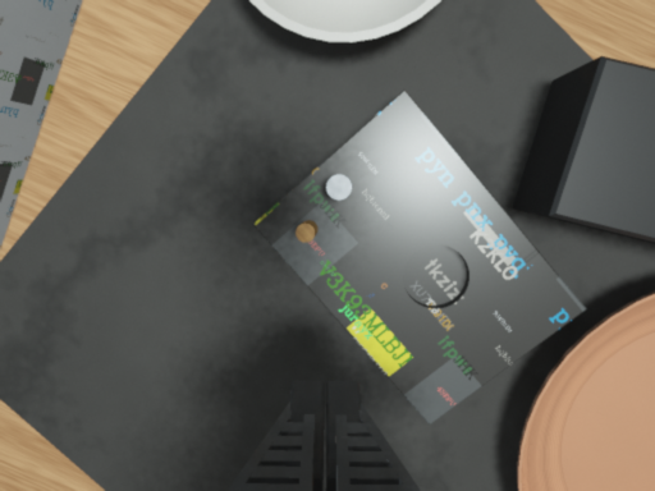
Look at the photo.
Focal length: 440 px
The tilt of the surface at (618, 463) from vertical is 90 degrees.
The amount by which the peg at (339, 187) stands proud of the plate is 0.014 m.
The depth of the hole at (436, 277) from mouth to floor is 0.005 m.
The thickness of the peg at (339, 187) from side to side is 0.009 m.
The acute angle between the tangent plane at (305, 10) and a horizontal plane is 49 degrees.
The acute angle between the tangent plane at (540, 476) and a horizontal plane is 26 degrees.
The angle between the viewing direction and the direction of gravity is 9 degrees.
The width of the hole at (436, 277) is 0.025 m.
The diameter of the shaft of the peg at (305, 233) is 0.007 m.
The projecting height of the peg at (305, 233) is 0.012 m.
